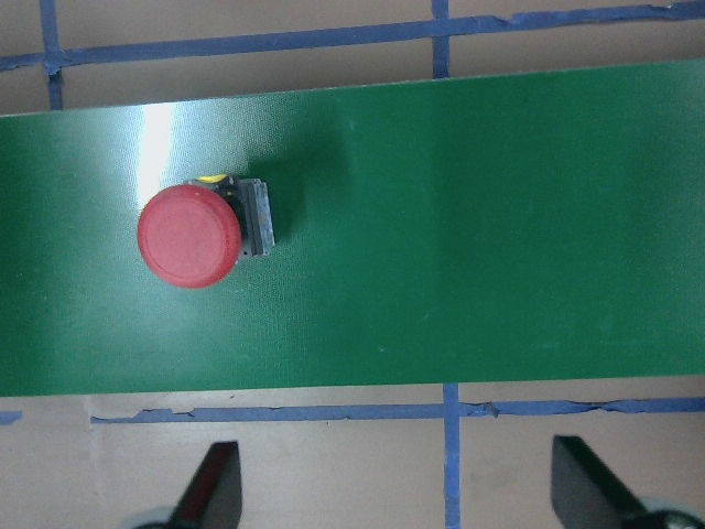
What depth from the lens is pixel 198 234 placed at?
0.19m

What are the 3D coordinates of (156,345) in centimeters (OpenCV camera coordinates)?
(-10.7, 4.5, 27.0)

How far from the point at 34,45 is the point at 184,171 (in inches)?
6.39

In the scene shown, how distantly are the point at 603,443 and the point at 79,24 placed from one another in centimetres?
43.0

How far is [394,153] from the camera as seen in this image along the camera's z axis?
0.25m

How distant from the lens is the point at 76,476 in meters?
0.36

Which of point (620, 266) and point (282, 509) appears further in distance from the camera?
point (282, 509)

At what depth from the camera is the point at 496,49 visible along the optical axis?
0.990 ft

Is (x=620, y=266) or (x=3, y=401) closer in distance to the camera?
(x=620, y=266)

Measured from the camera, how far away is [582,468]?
12.6cm

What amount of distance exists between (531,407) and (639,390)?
0.07m

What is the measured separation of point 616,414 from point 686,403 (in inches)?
1.76

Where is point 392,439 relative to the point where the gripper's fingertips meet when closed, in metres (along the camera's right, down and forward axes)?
(0.012, 0.060, 0.184)

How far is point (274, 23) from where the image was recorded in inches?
12.15

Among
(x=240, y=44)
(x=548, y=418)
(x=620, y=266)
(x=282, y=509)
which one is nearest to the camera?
(x=620, y=266)

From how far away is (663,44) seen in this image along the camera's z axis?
29.5 centimetres

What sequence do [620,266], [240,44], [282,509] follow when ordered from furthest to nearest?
[282,509]
[240,44]
[620,266]

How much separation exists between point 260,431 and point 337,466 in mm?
58

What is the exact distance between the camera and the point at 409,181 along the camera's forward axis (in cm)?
25.0

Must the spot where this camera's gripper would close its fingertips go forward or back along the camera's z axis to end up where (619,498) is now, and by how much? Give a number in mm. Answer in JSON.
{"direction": "back", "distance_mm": 49}

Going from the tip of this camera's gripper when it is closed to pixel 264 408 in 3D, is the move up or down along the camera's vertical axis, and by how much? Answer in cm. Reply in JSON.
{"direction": "down", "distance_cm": 4.0}

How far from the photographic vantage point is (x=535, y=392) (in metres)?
0.33

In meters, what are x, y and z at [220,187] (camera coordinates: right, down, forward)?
(-0.060, -0.032, 0.220)

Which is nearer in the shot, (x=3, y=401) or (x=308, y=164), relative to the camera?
(x=308, y=164)

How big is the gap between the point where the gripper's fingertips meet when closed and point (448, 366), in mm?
106

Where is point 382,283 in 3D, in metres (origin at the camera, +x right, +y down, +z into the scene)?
(0.012, 0.011, 0.258)

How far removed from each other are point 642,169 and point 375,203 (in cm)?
12.8
